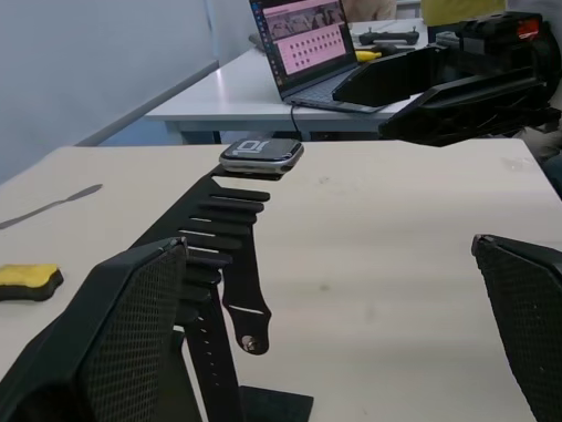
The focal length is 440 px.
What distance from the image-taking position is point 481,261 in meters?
0.100

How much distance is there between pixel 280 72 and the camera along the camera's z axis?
3.165 ft

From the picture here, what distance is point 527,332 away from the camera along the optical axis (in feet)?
0.269

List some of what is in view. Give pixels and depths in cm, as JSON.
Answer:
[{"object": "laptop", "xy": [306, 39], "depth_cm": 101.8}]

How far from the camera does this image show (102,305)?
6.9cm

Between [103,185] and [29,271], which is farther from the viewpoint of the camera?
[103,185]

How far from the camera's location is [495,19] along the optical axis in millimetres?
230

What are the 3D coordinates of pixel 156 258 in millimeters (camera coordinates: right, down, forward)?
(-24, 9, 87)

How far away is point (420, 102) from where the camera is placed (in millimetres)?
196

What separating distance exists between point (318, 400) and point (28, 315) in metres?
0.295

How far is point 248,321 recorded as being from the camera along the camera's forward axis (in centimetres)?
21.5

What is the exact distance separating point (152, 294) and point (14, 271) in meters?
0.431

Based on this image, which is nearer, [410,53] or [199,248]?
[199,248]

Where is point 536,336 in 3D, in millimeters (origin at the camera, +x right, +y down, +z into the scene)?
(47, 23, 79)

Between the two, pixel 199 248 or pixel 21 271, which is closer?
pixel 199 248

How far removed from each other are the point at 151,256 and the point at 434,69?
0.793ft

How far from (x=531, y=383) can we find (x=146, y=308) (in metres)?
0.074

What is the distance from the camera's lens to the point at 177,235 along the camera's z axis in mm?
180
